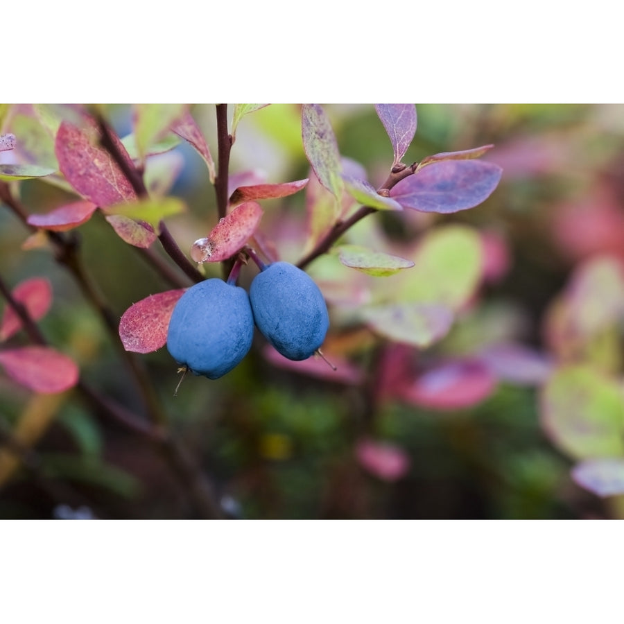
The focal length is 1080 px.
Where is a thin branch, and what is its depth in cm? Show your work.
Position in the image: (356, 215)
Edges: (299, 267), (414, 162)
Span in pixels = √((414 - 299)² + (267 - 162)²) = 156 px
Physical span ≈ 1.9 cm
Depth = focal length · physical span / span in pixels = 1080 · 1.9 / 156 = 13.2 cm
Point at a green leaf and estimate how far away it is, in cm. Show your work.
Position in the image: (322, 148)
Edges: (308, 104), (338, 200)
Span in pixels = √((338 - 308)² + (200 - 104)²) = 101 px
Physical span ≈ 1.2 cm
Depth = focal length · physical span / span in pixels = 1080 · 1.2 / 101 = 12.8 cm
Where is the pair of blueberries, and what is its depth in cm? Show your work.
Position in the image: (236, 314)
Edges: (167, 339), (324, 301)
Span in pixels = √((324 - 167)² + (339 - 301)²) = 162 px
Physical span ≈ 1.8 cm
Depth = focal length · physical span / span in pixels = 1080 · 1.8 / 162 = 12.0 cm
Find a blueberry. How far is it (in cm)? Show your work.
Position in the image: (289, 310)
Edges: (268, 265), (310, 355)
Span in pixels = √((310 - 268)² + (355 - 265)²) = 99 px
Physical span ≈ 1.1 cm
Depth = focal length · physical span / span in pixels = 1080 · 1.1 / 99 = 12.0 cm
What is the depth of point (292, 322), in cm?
11.8
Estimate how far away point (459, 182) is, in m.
0.13
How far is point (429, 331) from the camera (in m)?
0.16
